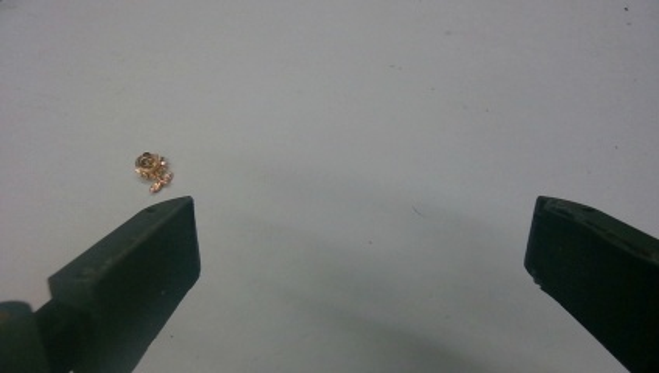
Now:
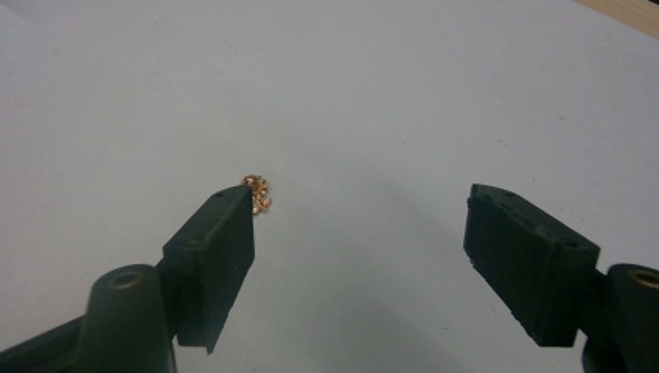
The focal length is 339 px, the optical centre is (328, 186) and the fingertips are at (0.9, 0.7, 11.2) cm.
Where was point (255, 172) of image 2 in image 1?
[152, 151]
